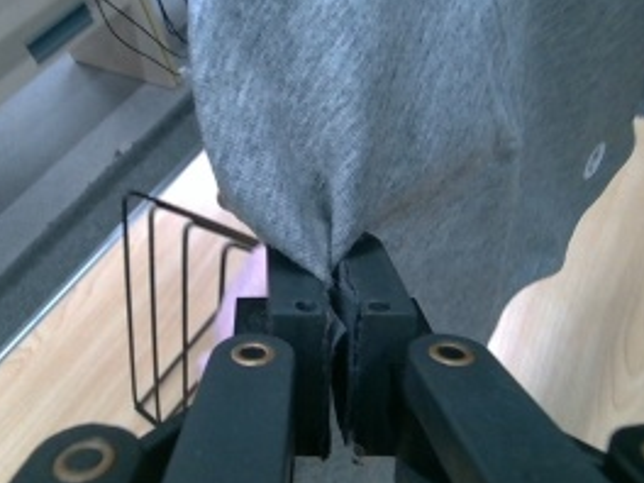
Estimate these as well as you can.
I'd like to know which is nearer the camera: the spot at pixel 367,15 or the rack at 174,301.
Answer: The spot at pixel 367,15 is nearer the lens.
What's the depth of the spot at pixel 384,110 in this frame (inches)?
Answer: I'd estimate 3.9 inches.
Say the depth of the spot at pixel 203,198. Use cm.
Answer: 56.7 centimetres.
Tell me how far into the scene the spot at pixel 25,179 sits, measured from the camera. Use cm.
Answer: Looks like 157.3 centimetres.
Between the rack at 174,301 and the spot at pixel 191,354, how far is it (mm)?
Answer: Estimated: 63 millimetres.
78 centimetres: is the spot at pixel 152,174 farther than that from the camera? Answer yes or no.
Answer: Yes
